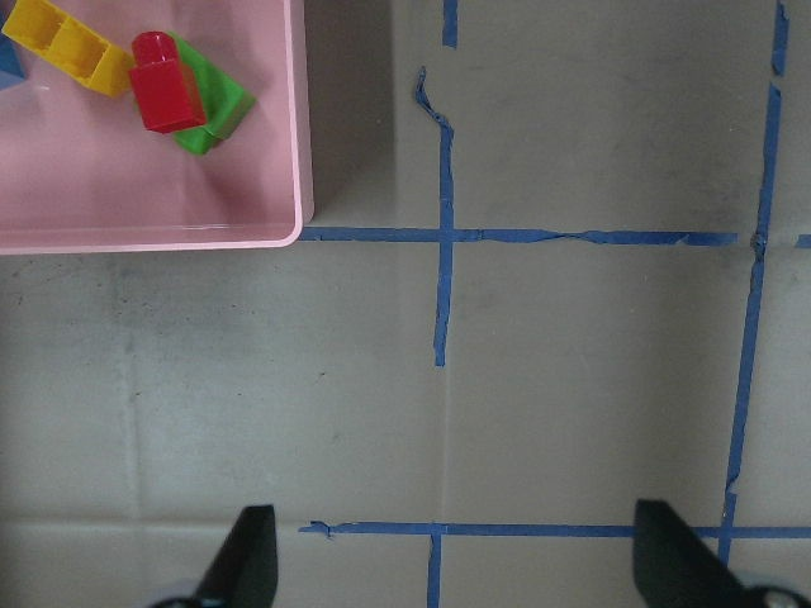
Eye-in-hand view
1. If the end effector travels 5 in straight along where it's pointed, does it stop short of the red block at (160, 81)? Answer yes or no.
Yes.
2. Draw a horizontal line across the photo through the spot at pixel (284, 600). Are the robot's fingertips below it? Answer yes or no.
No.
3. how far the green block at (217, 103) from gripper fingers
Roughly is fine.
34 cm.
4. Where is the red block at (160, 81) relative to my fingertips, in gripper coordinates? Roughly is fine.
Left: 17 cm, up: 17 cm, forward: 23 cm.
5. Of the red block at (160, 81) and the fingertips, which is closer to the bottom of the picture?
The fingertips.
